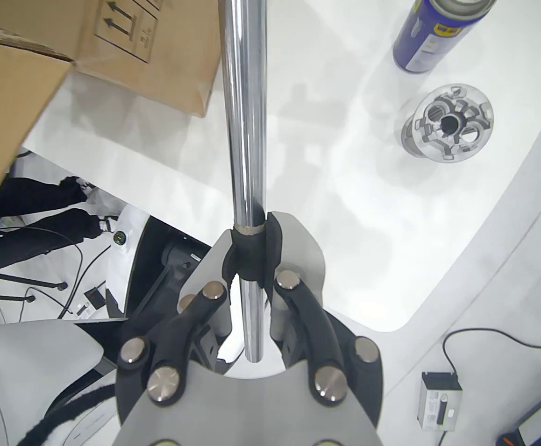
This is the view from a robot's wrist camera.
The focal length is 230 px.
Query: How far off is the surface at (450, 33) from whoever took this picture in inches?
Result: approx. 5.5 inches
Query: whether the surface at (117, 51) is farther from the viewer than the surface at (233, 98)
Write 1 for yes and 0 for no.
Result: 1
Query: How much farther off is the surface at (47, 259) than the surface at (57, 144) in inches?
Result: approx. 37.0 inches
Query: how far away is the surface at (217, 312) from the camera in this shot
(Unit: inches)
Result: approx. 3.2 inches
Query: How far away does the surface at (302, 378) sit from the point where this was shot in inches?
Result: approx. 2.3 inches
